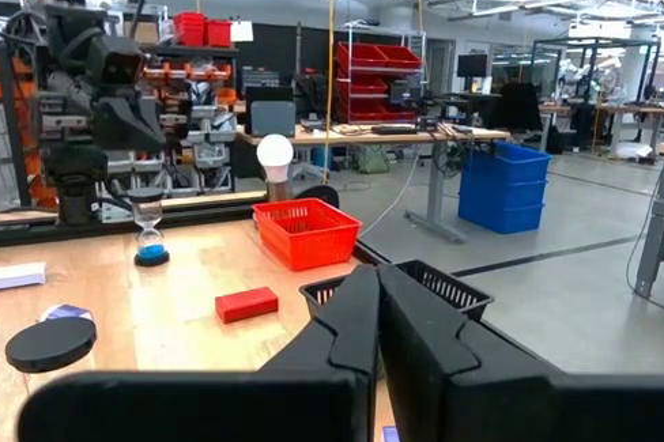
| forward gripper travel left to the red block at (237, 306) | 30.3 centimeters |
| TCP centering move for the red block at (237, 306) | 10.9 centimeters left, 20.5 centimeters down |
